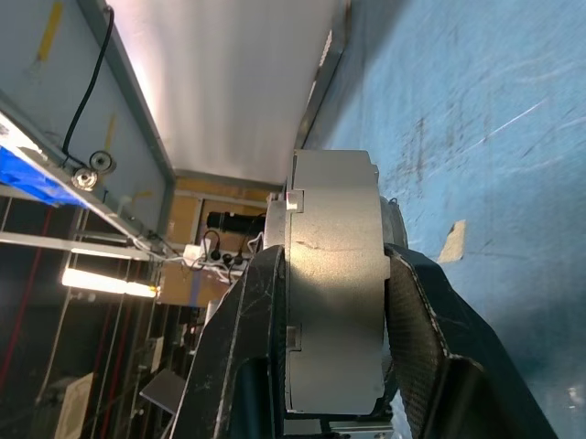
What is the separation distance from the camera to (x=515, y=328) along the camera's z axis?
160mm

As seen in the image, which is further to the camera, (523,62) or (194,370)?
(523,62)

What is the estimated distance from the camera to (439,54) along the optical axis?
27.7 cm

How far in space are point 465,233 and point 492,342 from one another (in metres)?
0.161

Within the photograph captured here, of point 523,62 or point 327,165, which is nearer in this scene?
point 327,165

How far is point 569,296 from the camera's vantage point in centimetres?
13.8

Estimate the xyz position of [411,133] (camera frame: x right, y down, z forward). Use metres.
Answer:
(0.104, -0.075, 0.305)

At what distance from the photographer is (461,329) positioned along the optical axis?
0.211 ft

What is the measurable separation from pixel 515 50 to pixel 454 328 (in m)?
0.193

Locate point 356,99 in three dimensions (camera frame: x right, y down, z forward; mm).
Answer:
(98, -175, 514)

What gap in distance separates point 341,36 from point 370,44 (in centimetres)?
20.7

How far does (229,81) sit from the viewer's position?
0.895m

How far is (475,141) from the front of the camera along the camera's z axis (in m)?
0.214

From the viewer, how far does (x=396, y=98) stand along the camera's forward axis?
35.5cm

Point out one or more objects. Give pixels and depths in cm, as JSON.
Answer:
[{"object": "grey drum", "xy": [334, 275], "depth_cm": 8.8}]

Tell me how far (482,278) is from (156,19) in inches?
31.66

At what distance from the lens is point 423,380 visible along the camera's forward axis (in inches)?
2.64

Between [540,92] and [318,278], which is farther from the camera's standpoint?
[540,92]
